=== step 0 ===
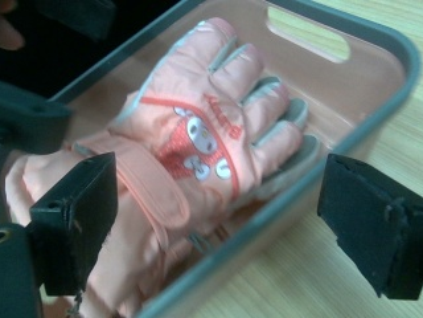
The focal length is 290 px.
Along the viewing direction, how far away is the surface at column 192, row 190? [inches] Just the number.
6.3
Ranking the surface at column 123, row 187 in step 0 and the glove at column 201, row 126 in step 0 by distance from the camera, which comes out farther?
glove at column 201, row 126 in step 0
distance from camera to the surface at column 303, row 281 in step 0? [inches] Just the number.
7.9
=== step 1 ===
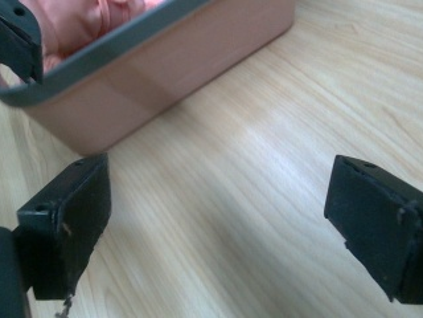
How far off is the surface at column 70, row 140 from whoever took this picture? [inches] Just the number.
8.6
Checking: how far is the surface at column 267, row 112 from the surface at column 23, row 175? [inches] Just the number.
8.8
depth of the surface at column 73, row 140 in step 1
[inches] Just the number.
8.7
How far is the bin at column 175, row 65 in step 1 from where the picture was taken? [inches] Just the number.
8.8
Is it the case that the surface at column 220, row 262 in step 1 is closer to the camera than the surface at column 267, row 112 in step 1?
Yes
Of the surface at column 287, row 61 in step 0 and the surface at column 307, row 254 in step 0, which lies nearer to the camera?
surface at column 307, row 254 in step 0
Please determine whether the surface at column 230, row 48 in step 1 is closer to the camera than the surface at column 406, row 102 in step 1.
No
